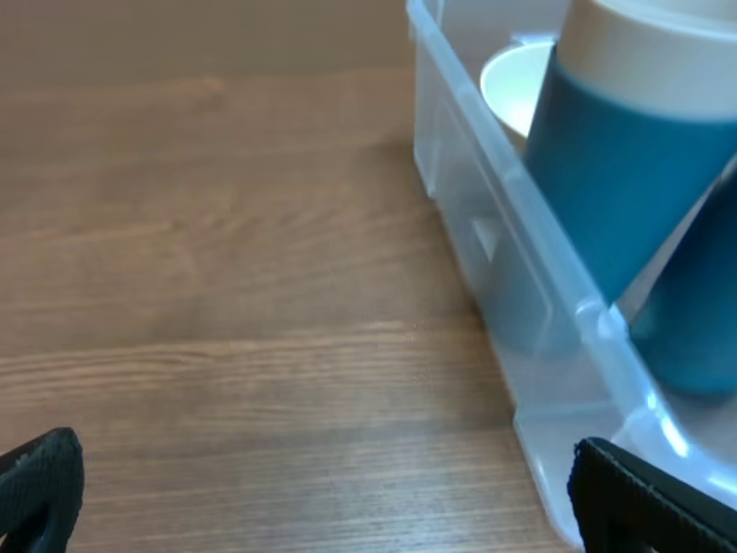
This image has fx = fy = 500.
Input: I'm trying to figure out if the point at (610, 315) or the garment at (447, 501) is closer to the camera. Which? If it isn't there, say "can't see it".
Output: can't see it
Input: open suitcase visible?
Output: no
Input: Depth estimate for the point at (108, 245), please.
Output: 37.9 centimetres
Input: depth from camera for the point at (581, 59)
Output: 20.7 centimetres
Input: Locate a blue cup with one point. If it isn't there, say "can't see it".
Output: (644, 169)
